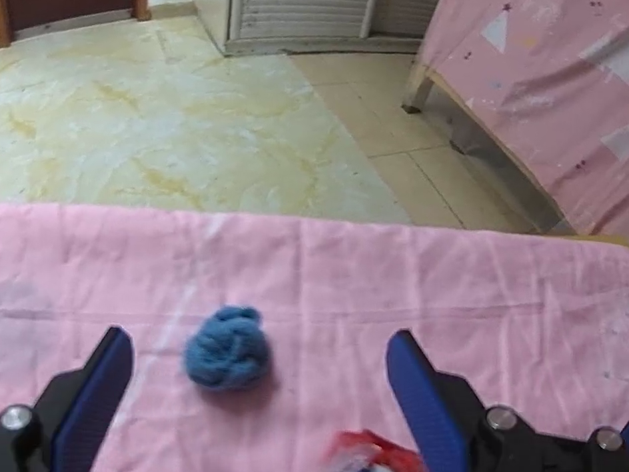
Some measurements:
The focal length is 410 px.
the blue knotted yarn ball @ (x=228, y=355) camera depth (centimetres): 15
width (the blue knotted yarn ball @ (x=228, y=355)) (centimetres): 3
